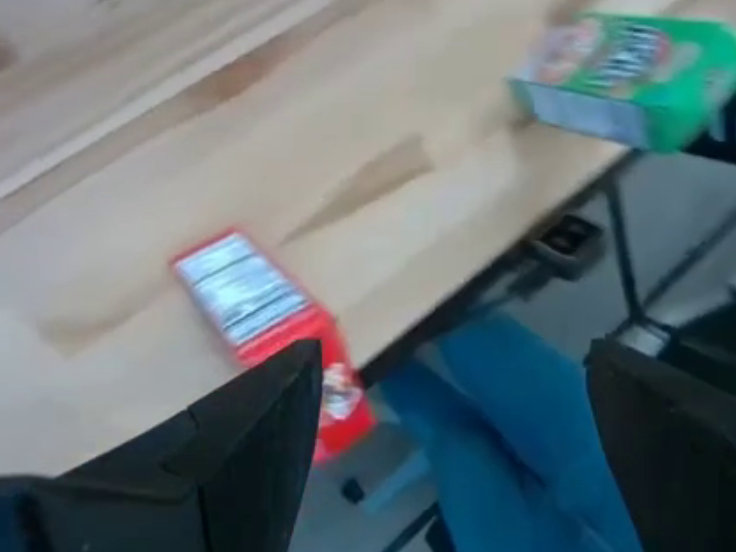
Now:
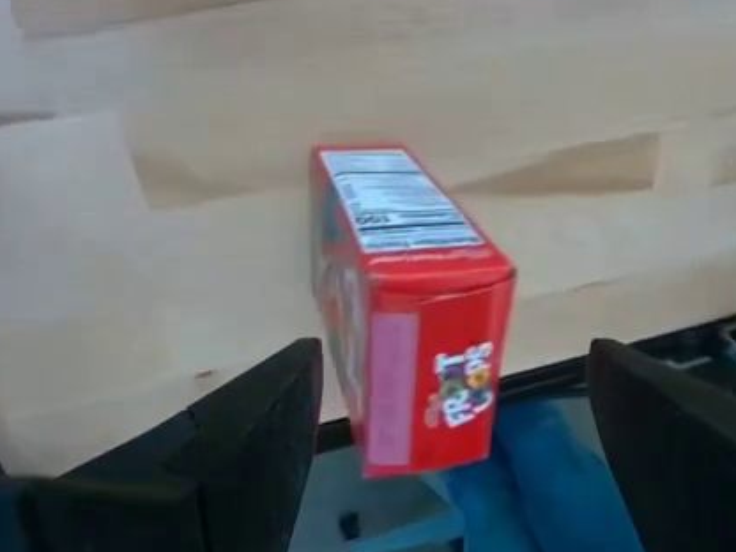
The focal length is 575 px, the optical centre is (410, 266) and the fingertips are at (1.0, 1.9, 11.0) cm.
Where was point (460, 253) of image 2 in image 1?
[296, 318]
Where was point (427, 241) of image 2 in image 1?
[273, 317]
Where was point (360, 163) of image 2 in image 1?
[208, 264]
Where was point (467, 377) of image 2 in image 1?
[335, 387]
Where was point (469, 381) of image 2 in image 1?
[337, 389]
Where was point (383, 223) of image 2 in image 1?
[241, 316]
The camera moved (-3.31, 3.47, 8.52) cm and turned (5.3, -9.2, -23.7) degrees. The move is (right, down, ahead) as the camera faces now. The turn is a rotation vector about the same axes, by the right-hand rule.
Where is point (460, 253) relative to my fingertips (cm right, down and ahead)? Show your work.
Match in image 1: (296, 318)
Lens distortion: small
Without the rotation = (296, 318) rotated by (-5.3, 9.2, 23.7) degrees = (365, 338)
Disparity in x = 365 − 460 = -95 px
Pixels from centre = 365 − 410 = -45 px
Depth = (focal length × move right − pixels from centre × move ahead) / disparity = (575 × (-3.31) − (-45) × 8.52) / (-95) = (-1903.25 − (-383.4)) / (-95) = -1519.85 / (-95) = 16.0 cm
Right of the camera = (x − centre x) × depth / focal length = (460 − 410) × 16.0 / 575 = 1.4 cm
Down from the camera = (y − centre y) × depth / focal length = (253 − 266) × 16.0 / 575 = -0.4 cm
Offset = (right, down, depth) − fingertips = (1.4, -0.4, 16.0) − (1.0, 1.9, 11.0) = (0.4, -2.3, 5.0) cm
Would the fingertips close on that exact spot? no
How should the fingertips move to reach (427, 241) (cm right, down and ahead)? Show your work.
Match in image 1: (273, 317)
Lens distortion: small
Without the rotation = (273, 317) rotated by (-5.3, 9.2, 23.7) degrees = (345, 328)
Disparity in y = 328 − 241 = 87 px
Pixels from centre = 328 − 266 = 62 px
Depth = (focal length × move down − pixels from centre × move ahead) / disparity = (575 × 3.47 − 62 × 8.52) / 87 = (1995.25 − 528.24) / 87 = 1467.01 / 87 = 16.9 cm
Right of the camera = (x − centre x) × depth / focal length = (427 − 410) × 16.9 / 575 = 0.5 cm
Down from the camera = (y − centre y) × depth / focal length = (241 − 266) × 16.9 / 575 = -0.7 cm
Offset = (right, down, depth) − fingertips = (0.5, -0.7, 16.9) − (1.0, 1.9, 11.0) = (-0.5, -2.6, 5.9) cm
Would the fingertips close on that exact spot? no
